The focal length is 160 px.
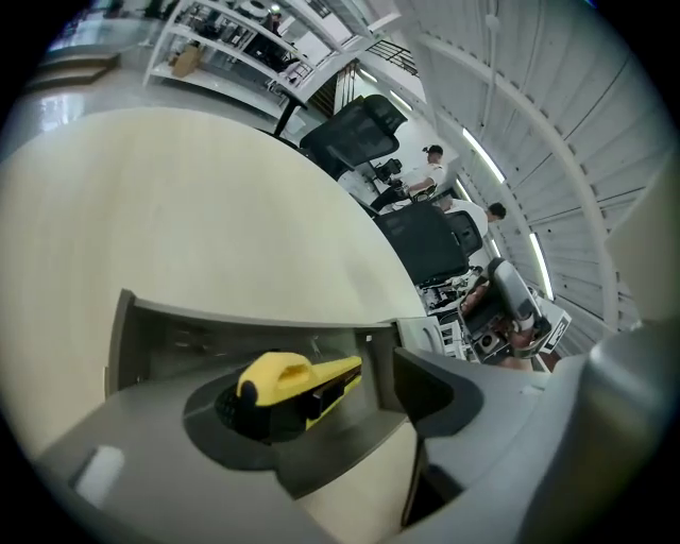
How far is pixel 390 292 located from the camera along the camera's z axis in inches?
13.30

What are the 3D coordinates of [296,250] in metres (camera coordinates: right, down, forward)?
(-0.049, -0.025, 0.179)

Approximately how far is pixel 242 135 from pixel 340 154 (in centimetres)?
55.6

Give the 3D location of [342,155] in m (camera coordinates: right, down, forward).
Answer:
(0.013, -0.531, 0.637)

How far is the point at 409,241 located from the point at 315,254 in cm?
84.7

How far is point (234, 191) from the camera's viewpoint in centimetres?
14.2

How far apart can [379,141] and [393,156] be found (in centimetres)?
474.3

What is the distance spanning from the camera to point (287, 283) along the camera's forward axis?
15.2 cm

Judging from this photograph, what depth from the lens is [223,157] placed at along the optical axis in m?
0.144

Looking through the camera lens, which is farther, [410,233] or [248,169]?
[410,233]

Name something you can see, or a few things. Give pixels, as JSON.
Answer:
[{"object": "open grey box", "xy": [213, 330]}]

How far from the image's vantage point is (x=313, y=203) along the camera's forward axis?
24.6cm

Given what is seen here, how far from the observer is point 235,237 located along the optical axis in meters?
0.126

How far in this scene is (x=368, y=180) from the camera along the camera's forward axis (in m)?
4.864

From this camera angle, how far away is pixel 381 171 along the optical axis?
458.1cm

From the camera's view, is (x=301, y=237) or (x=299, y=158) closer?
(x=301, y=237)

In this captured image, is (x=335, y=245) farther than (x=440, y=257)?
No

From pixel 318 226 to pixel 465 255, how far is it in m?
0.983
